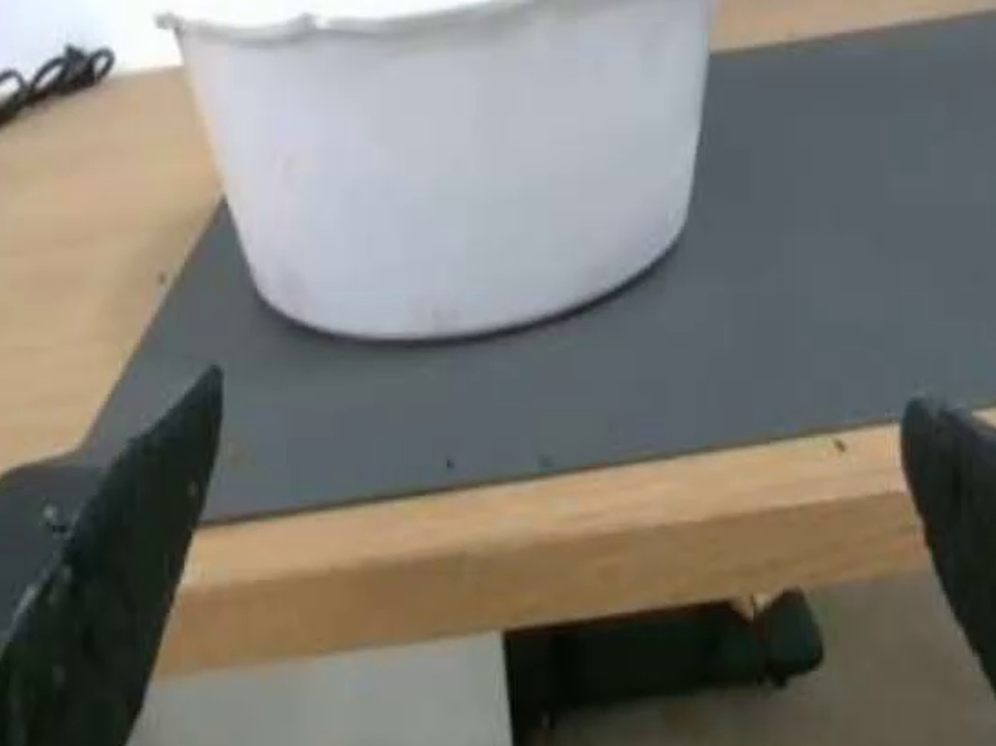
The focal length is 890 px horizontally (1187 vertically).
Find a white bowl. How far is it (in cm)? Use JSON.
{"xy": [451, 101], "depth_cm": 26.9}
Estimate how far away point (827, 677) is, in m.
1.261
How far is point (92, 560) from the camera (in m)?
0.091
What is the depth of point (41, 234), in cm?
48.4
